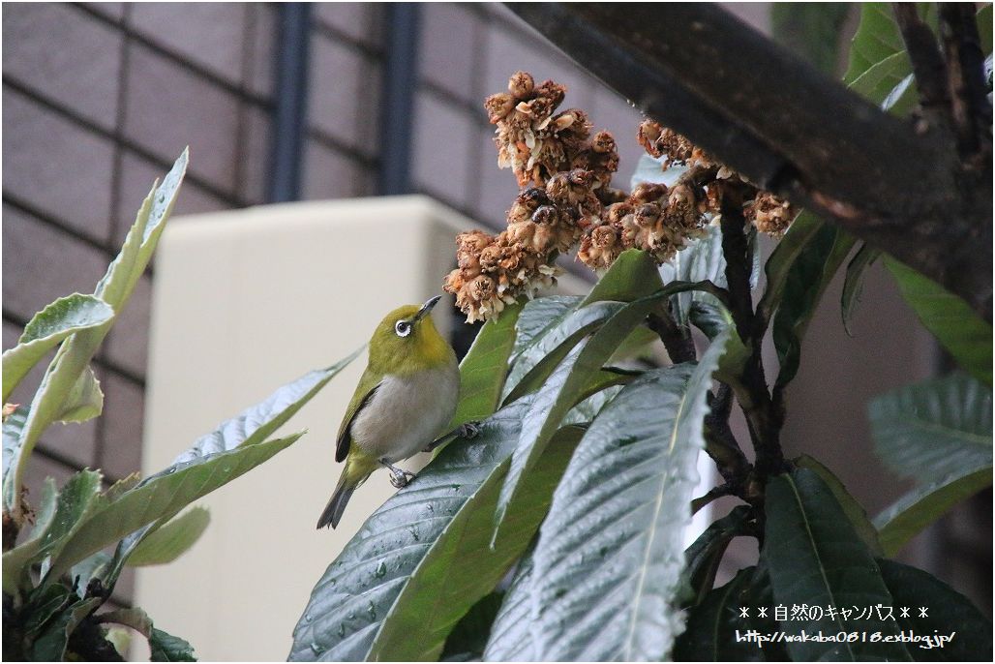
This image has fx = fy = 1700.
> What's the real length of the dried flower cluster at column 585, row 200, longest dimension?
12.5 cm
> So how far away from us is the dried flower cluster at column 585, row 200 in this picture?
64.1 cm
